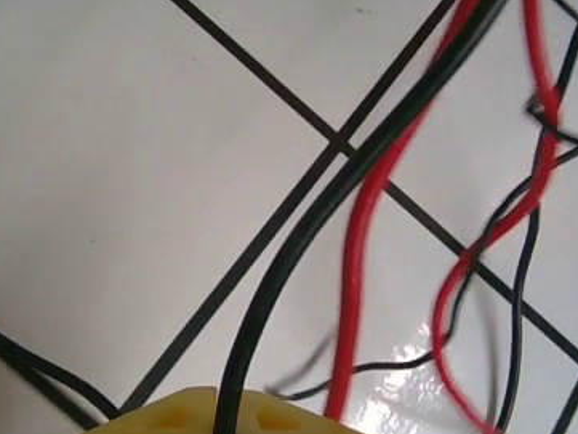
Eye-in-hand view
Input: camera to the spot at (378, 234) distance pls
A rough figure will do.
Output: approx. 182 mm
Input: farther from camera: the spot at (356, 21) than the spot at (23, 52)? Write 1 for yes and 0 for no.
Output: 1
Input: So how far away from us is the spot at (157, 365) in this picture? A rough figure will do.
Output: approx. 152 mm
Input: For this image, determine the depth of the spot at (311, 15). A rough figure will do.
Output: approx. 188 mm
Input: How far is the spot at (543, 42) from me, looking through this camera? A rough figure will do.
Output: approx. 219 mm
